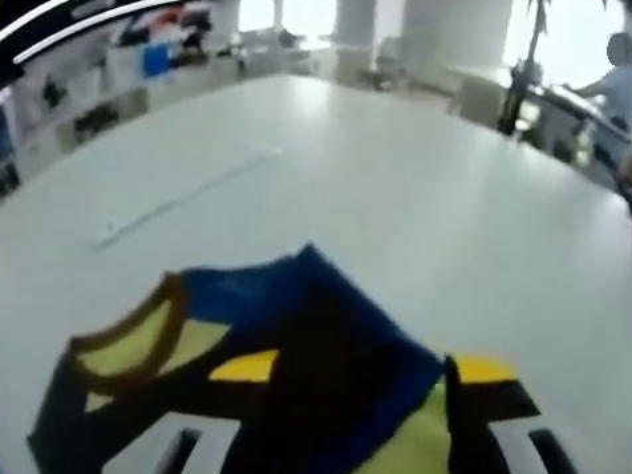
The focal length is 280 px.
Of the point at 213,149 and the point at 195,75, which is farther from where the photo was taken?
the point at 195,75

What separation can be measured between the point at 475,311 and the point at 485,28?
4.422 meters

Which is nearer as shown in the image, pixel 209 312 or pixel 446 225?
pixel 209 312

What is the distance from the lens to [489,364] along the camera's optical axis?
7.8cm

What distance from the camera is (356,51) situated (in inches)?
115.69

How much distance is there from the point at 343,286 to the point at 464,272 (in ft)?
0.367

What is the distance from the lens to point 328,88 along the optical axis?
29.09 inches

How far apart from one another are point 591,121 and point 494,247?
52.0 centimetres

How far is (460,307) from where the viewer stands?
0.200 m

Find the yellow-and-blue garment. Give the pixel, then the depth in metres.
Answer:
[351, 418], 0.140 metres

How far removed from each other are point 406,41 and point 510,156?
3.977 metres

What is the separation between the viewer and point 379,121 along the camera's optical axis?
514 millimetres

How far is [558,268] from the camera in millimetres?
217

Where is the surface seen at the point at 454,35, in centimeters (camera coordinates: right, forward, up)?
(186.5, 296.9, 297.2)

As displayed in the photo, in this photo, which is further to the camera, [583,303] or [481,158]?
[481,158]

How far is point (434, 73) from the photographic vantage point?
11.452 feet

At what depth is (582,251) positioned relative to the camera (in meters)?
0.231

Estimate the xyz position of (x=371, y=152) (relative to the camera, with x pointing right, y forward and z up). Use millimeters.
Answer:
(80, 406, 128)
